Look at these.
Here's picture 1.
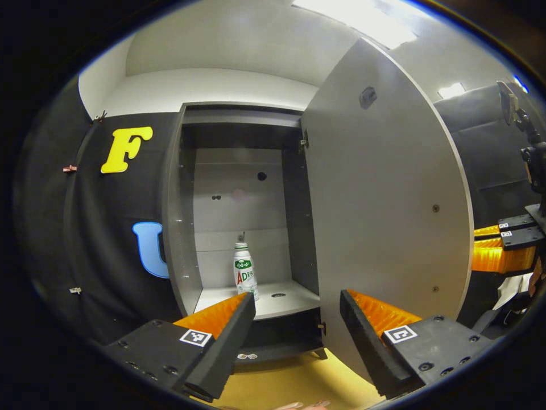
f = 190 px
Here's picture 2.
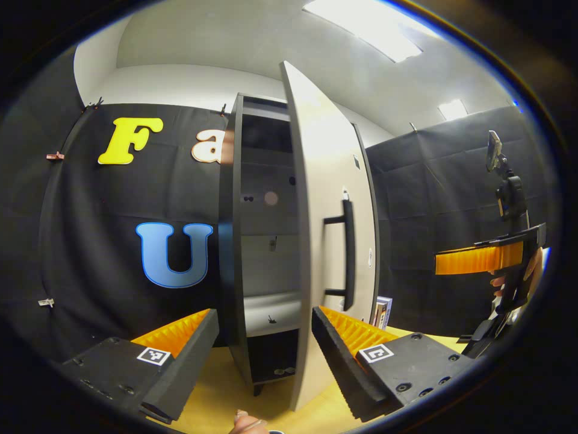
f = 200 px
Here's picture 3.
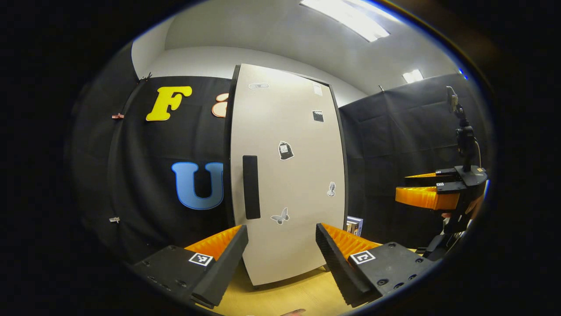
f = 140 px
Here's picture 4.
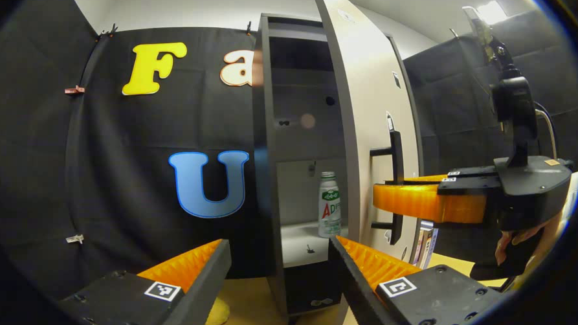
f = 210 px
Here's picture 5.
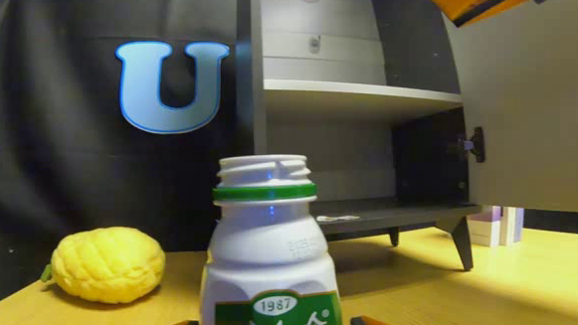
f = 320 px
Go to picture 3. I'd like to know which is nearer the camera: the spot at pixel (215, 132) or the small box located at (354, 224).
small box located at (354, 224)
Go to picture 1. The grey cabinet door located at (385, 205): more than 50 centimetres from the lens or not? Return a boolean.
False
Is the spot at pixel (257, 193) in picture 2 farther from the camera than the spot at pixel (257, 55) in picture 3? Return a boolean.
False
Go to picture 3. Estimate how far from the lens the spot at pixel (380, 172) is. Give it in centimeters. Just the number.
105.4
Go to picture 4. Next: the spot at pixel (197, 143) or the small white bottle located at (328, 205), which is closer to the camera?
small white bottle located at (328, 205)
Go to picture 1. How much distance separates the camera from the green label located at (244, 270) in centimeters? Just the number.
47.6
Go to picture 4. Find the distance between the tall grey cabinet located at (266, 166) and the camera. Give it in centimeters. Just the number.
38.0
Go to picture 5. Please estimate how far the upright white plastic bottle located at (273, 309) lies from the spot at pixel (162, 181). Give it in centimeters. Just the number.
73.5
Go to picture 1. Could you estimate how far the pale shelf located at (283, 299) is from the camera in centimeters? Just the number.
45.8
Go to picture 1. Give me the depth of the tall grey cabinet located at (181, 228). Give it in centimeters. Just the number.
44.9
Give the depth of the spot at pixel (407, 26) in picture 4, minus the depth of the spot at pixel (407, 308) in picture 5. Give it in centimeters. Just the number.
148.0
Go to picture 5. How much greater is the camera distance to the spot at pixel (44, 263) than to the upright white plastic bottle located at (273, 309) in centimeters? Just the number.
53.8
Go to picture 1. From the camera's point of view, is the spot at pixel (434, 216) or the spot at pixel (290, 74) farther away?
spot at pixel (290, 74)
